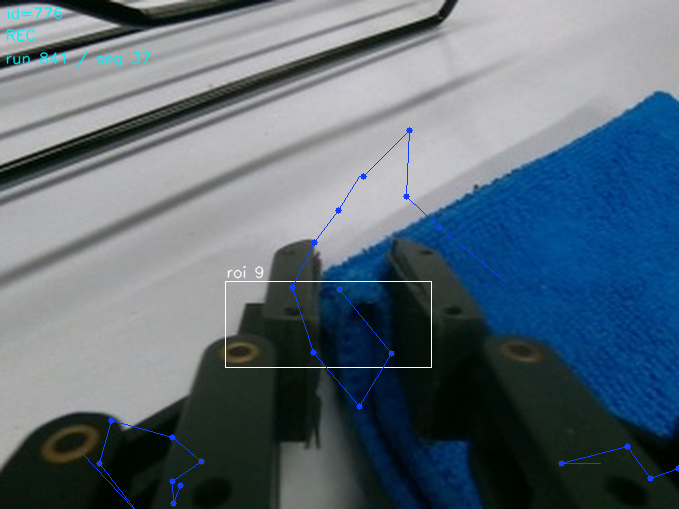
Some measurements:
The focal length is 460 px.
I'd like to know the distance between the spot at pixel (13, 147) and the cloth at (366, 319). around 0.098 m
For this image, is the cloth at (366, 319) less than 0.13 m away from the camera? yes
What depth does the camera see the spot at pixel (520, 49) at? around 0.181 m
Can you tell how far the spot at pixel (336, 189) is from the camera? around 0.130 m
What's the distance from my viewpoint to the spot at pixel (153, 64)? around 0.132 m
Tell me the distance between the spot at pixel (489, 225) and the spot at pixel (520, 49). around 0.111 m
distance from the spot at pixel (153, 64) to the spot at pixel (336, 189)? around 0.066 m
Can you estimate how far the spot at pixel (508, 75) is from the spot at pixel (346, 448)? around 0.143 m
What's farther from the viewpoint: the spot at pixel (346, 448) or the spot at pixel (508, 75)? the spot at pixel (508, 75)
